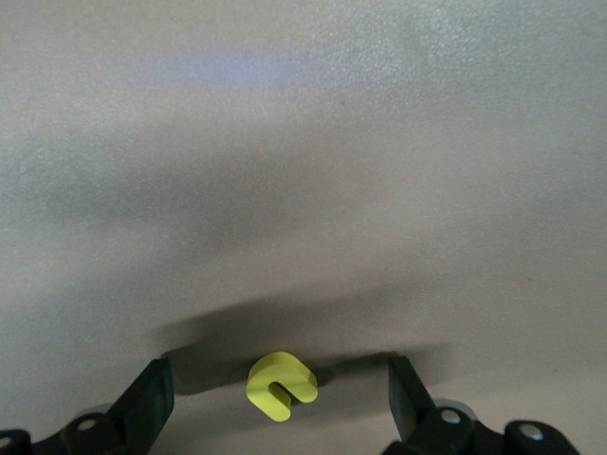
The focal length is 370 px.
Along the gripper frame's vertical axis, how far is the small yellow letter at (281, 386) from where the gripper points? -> down: 0.003 m
